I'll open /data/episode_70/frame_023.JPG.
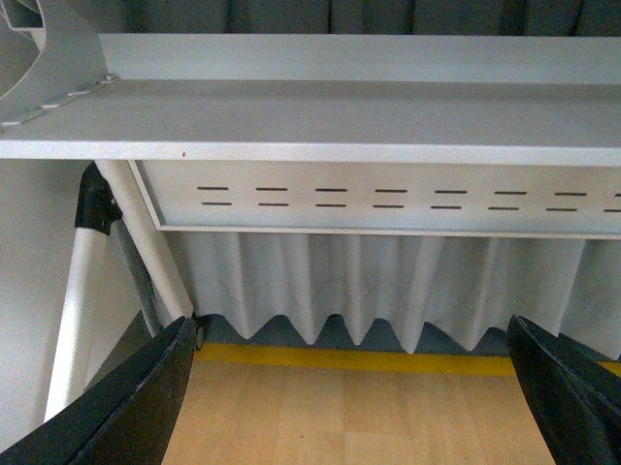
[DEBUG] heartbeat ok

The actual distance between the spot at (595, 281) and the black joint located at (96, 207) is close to 33.4 inches.
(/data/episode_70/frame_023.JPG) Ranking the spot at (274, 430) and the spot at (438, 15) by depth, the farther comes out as the spot at (274, 430).
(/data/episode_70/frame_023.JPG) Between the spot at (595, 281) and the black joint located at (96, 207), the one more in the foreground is the black joint located at (96, 207).
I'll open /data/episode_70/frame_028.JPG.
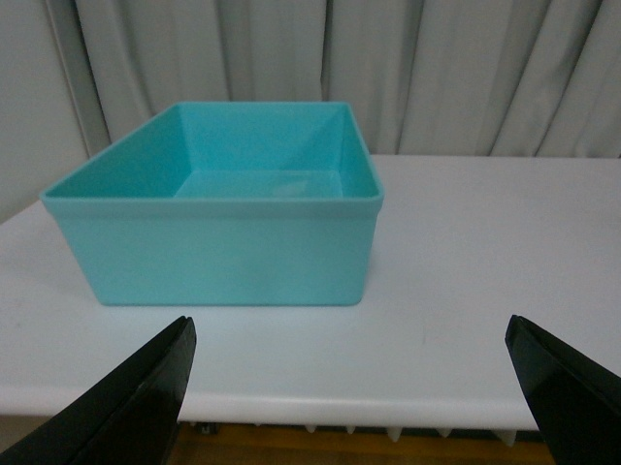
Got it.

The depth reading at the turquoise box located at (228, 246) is 11.6 inches.
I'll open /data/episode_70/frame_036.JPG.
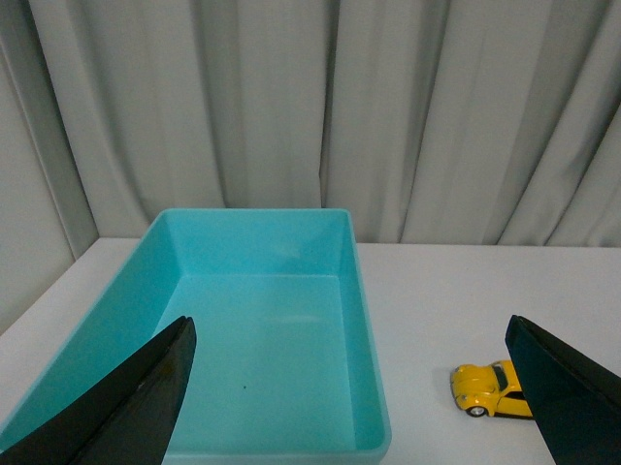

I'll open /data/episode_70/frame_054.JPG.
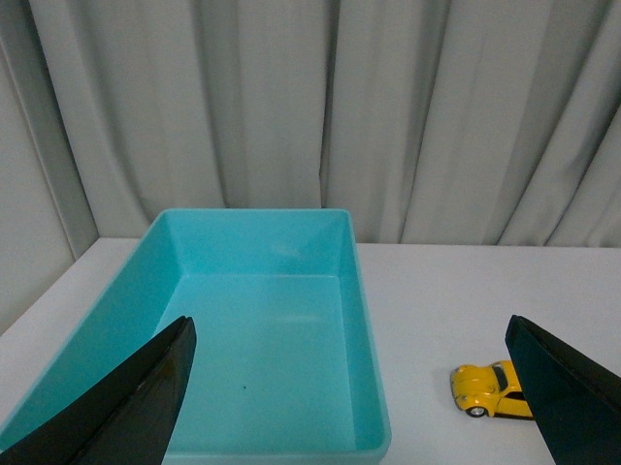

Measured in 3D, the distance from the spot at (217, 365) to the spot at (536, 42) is 19.7 inches.
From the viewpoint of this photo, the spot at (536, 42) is 17.0 inches away.
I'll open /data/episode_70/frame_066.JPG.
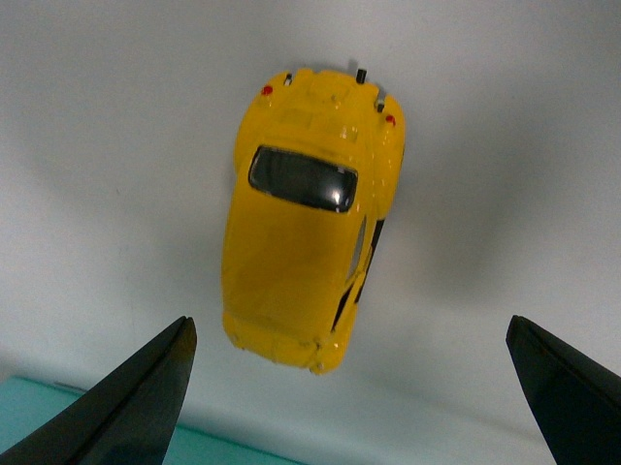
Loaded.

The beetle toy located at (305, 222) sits 3.5 inches from the camera.
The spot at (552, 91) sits 3.7 inches from the camera.
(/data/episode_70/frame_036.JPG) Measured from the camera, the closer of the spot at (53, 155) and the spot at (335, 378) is the spot at (335, 378).
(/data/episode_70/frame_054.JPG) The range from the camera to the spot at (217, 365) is 15.7 inches.
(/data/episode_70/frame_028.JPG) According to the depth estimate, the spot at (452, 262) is 15.9 inches from the camera.
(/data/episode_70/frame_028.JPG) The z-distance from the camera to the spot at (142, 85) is 23.4 inches.
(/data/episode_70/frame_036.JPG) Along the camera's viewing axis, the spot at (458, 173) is 20.9 inches out.
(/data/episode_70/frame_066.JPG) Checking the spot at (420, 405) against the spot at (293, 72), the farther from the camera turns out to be the spot at (420, 405).
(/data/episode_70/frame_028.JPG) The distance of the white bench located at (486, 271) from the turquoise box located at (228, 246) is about 10.3 inches.
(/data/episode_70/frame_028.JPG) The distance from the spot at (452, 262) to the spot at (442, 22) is 13.1 inches.
